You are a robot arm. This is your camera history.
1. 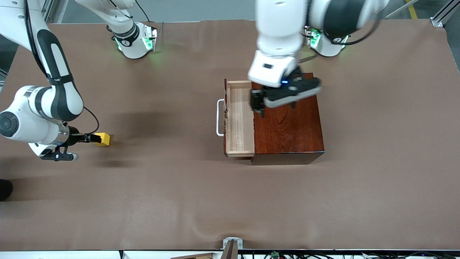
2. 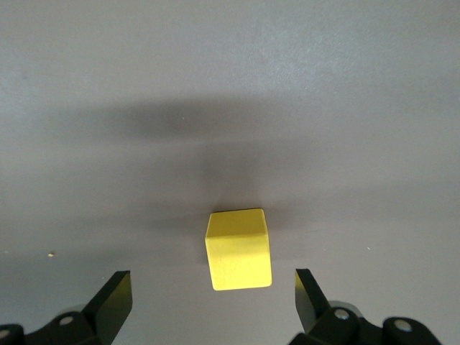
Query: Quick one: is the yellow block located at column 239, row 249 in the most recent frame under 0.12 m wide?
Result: yes
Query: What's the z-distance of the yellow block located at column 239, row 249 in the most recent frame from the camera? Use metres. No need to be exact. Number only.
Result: 0.22
